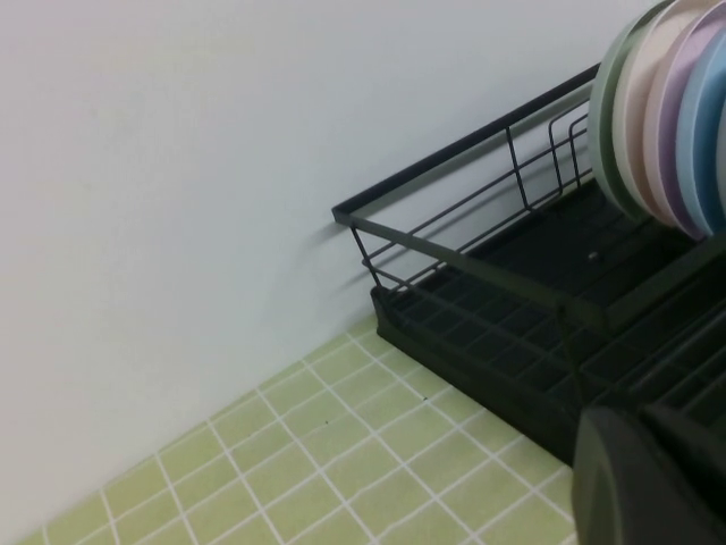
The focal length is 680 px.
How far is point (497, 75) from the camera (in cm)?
66.6
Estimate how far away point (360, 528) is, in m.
0.470
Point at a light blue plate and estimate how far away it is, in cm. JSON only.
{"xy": [697, 135], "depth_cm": 50.5}
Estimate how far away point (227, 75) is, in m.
0.513
